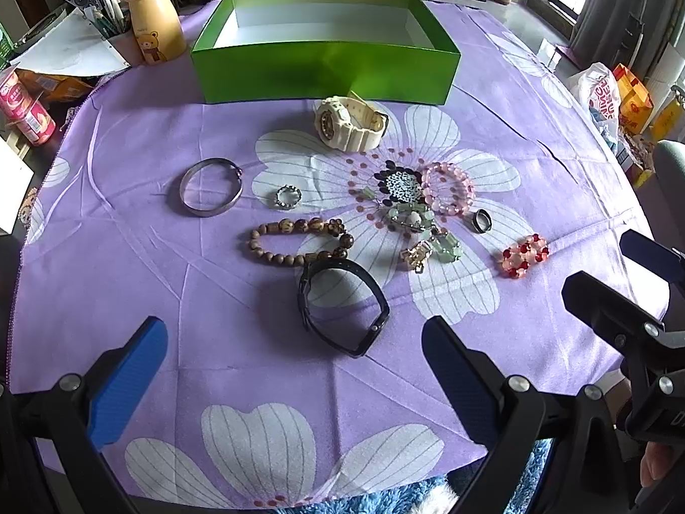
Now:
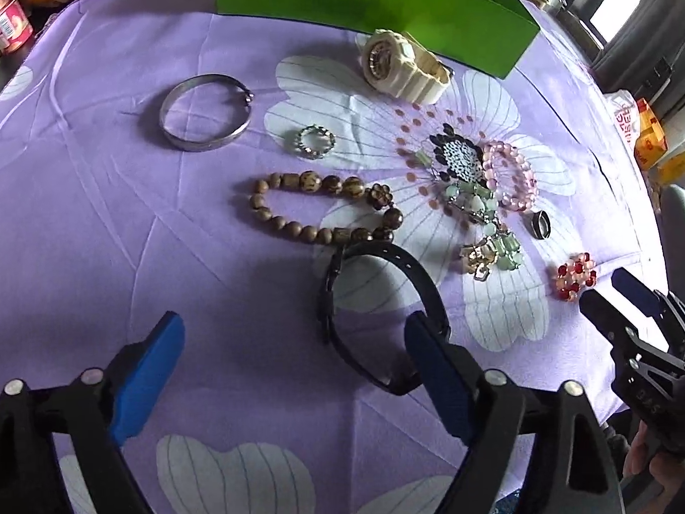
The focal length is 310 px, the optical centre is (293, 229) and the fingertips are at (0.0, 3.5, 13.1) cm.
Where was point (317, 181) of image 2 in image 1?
[290, 225]
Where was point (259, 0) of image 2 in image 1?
[235, 89]
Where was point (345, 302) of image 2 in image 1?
[319, 301]
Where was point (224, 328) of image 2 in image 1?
[242, 329]
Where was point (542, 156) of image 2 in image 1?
[483, 163]
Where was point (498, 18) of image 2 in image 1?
[425, 58]
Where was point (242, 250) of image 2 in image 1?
[249, 278]
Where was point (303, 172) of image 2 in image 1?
[281, 220]
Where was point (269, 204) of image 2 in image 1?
[261, 245]
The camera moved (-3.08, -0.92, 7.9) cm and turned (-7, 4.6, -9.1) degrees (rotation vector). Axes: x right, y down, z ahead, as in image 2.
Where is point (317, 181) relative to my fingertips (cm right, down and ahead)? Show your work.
Match in image 1: (290, 225)
Lens distortion: small
With the camera's turn undone = (290, 225) rotated by (7, -4.6, 9.1) degrees = (269, 184)
Shift in x = 269 - 317 = -48 px
Pixels from centre = 269 - 293 = -24 px
Depth = (focal length · move right - pixels from centre · move ahead) / shift = (310 · (-3.08) - (-24) · 7.9) / (-48) = (-954.8 - (-189.6)) / (-48) = -765.2 / (-48) = 15.9 cm
Right of the camera = (x - centre x) · depth / focal length = (317 - 293) · 15.9 / 310 = 1.2 cm
Down from the camera = (y - centre y) · depth / focal length = (181 - 229) · 15.9 / 310 = -2.5 cm
Offset = (right, down, depth) - fingertips = (1.2, -2.5, 15.9) - (0.0, 3.5, 13.1) = (1.2, -6.0, 2.8) cm
Between the fingers? no
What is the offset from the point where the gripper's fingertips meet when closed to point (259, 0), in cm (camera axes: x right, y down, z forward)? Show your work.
Match in image 1: (235, 89)
Lens distortion: too large to triangulate
Depth ≈ 20.3 cm
Right of the camera ≈ -2.8 cm
Down from the camera ≈ -18.8 cm
Offset = (right, down, depth) - fingertips = (-2.8, -18.8, 20.3) - (0.0, 3.5, 13.1) = (-2.8, -22.3, 7.2) cm
Between the fingers? no
